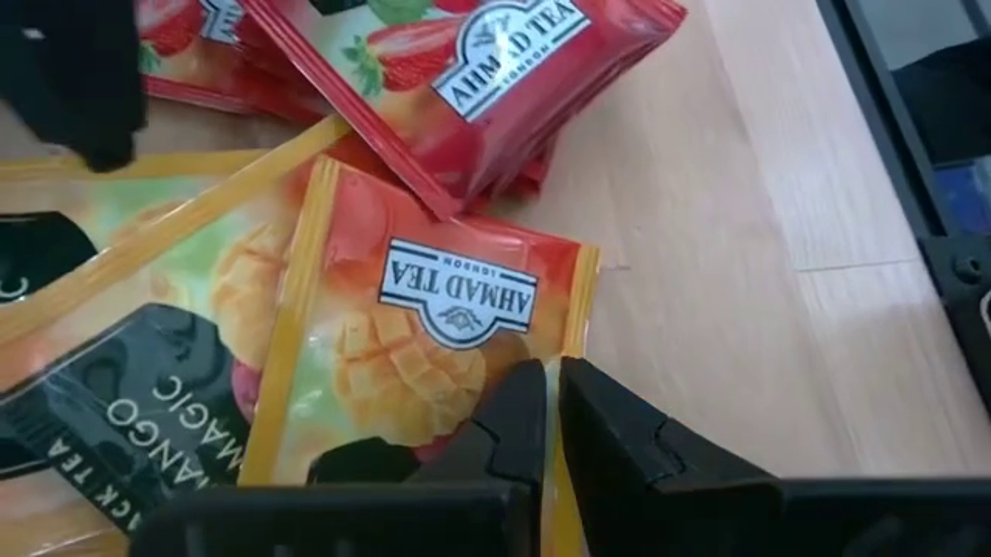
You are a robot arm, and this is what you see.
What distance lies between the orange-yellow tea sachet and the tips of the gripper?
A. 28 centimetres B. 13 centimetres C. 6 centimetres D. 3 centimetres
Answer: D
